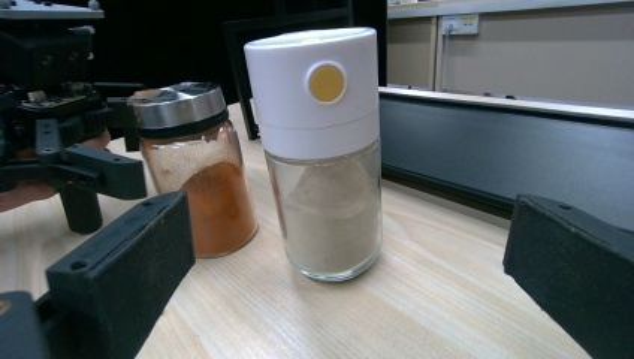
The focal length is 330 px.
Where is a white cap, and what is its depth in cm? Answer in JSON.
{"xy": [313, 72], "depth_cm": 13.4}
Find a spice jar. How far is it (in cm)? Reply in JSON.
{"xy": [190, 145], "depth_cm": 19.5}
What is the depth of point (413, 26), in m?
1.572
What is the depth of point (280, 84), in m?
0.139
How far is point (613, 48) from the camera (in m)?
1.132
